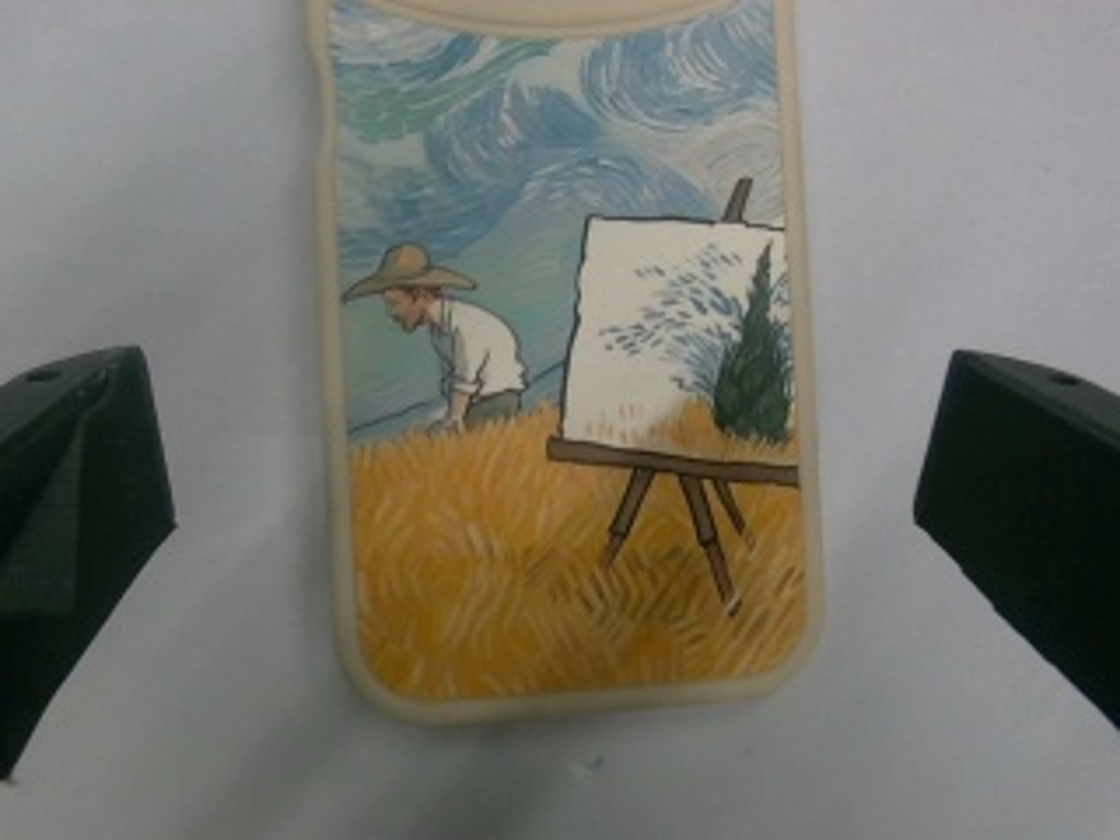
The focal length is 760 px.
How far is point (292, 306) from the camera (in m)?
0.127
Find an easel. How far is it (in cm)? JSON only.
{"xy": [694, 470], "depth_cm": 12.1}
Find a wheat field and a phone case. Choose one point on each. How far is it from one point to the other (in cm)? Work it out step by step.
Wheat field: pixel (498, 617), depth ≈ 11.8 cm
Phone case: pixel (565, 337), depth ≈ 11.9 cm
Offset across the image ≈ 4.5 cm
Depth offset = 11.9 − 11.8 = 0.1 cm
Straight-line distance = √(offset across the image² + depth offset²) = √(4.5² + 0.1²) = 4.5 cm
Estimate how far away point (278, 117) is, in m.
0.127
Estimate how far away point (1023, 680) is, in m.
0.137
